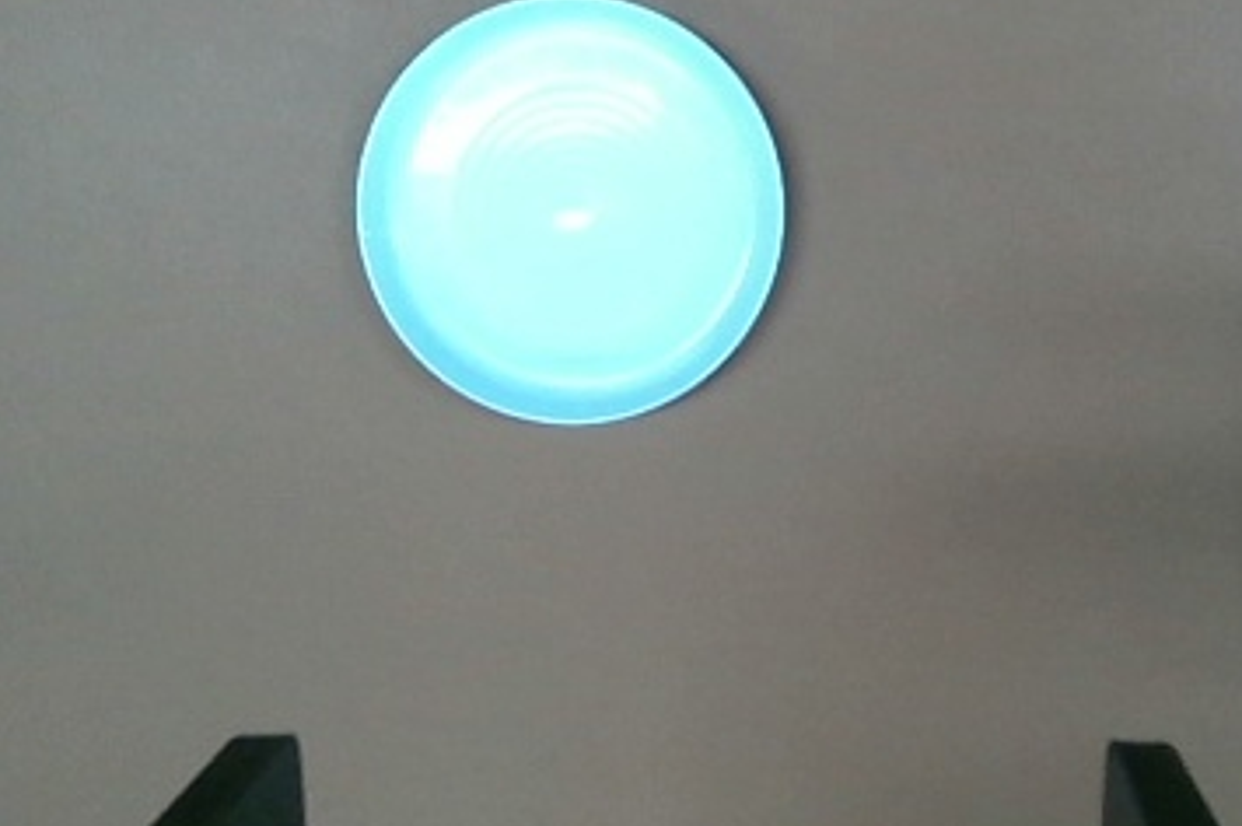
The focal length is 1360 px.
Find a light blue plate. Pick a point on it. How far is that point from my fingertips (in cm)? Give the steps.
Where the fingertips would meet: at (702, 818), depth ≈ 16.4 cm
Light blue plate: at (575, 211), depth ≈ 59.8 cm
Ahead = object depth − fingertip depth = 59.8 − 16.4 = 43.4 cm
Right of the fingertips ≈ -8.3 cm
Down from the fingertips ≈ -10.3 cm
Distance = √(ahead² + right² + down²) = √(43.4² + (-8.3)² + (-10.3)²) = 45.4 cm
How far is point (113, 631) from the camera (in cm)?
62.8
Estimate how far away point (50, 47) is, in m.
0.605
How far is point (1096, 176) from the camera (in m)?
0.595
